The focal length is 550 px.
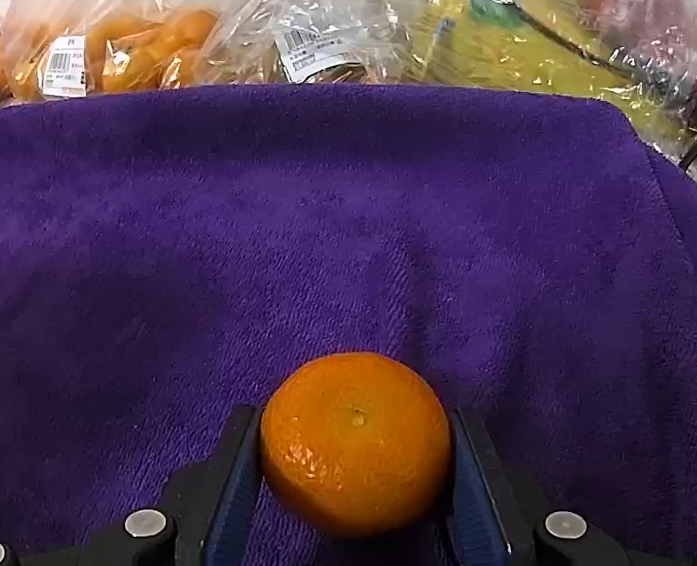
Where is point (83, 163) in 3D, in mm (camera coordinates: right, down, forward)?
(-120, -54, 223)

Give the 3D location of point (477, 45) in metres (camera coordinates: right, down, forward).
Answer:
(0.056, -0.102, 0.215)

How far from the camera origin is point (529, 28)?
209 millimetres

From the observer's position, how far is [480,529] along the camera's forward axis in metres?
0.081

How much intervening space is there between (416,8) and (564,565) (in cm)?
22.2

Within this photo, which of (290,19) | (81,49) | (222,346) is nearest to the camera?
(222,346)

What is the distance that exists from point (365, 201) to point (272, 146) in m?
0.045

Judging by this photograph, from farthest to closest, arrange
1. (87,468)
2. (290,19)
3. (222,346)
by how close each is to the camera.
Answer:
(290,19) > (222,346) > (87,468)

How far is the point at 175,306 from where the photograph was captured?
0.172 m

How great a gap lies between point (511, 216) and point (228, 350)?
10.3cm

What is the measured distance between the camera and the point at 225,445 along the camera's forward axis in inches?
3.92

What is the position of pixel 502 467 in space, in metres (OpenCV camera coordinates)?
(0.027, 0.033, 0.090)

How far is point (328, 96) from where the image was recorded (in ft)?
0.639

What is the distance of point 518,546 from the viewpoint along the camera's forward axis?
0.070 m

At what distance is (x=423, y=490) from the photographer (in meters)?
0.100

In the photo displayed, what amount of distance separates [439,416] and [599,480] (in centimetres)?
4.5

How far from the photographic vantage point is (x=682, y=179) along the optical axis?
0.529ft

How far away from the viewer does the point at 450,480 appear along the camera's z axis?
0.107 m

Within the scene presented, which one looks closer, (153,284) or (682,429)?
(682,429)

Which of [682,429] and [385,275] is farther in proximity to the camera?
[385,275]

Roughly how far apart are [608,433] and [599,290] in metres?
0.046

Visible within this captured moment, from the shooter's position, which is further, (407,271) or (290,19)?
(290,19)
